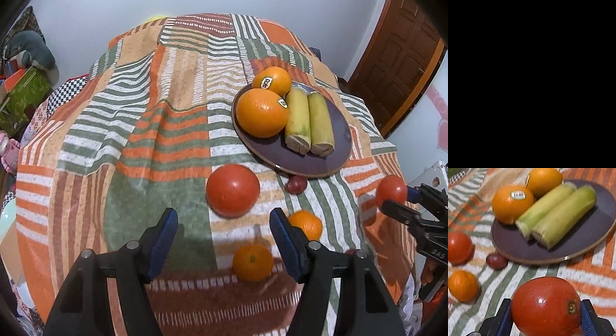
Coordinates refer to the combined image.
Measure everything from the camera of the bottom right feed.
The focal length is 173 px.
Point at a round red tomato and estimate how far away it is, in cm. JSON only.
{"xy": [546, 310], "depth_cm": 9.5}
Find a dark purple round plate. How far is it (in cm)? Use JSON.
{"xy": [595, 239], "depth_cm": 19.2}
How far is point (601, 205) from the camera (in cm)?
23.0
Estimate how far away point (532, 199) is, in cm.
24.8
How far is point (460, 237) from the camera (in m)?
0.227
